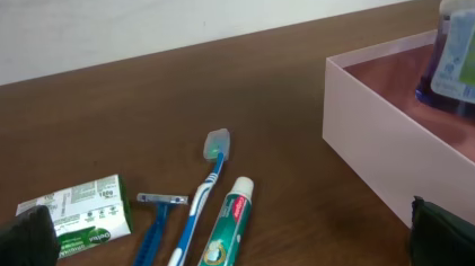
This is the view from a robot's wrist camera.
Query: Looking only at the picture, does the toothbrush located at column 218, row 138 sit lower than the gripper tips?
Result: No.
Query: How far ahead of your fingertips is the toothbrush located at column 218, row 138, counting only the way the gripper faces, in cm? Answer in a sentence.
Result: To be level with the toothbrush located at column 218, row 138, the gripper must still advance 25.0 centimetres.
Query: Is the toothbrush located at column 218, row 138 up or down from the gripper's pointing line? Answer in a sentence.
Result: In the gripper's frame, the vertical direction toward the toothbrush located at column 218, row 138 is down.
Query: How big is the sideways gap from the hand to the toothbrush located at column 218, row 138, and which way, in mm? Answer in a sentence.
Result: Centering the tool tip on the toothbrush located at column 218, row 138 calls for a sideways translation of 17 millimetres to the left.
